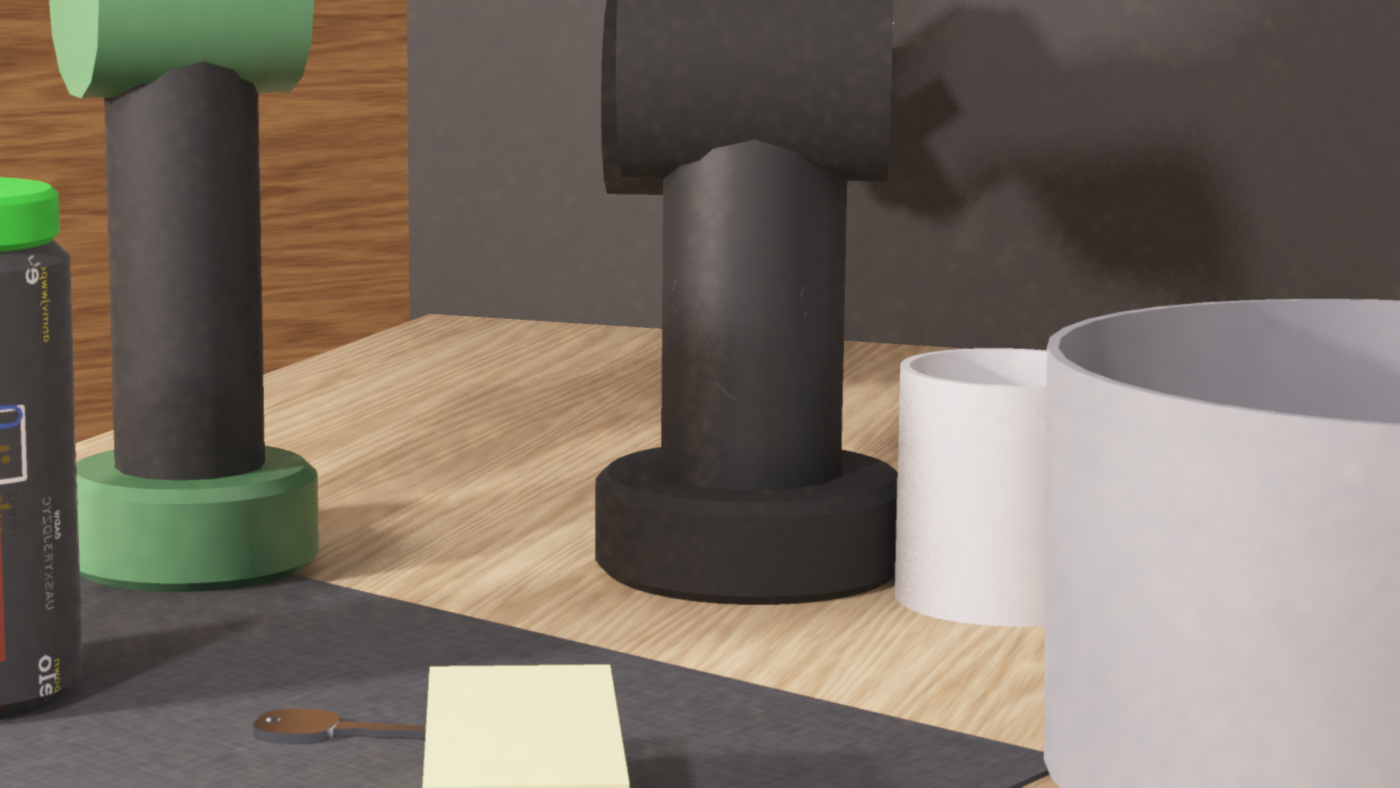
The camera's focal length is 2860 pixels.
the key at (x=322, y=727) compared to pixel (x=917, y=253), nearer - the key at (x=322, y=727)
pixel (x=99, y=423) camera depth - 454.4 cm
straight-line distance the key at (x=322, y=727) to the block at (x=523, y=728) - 11.0 cm
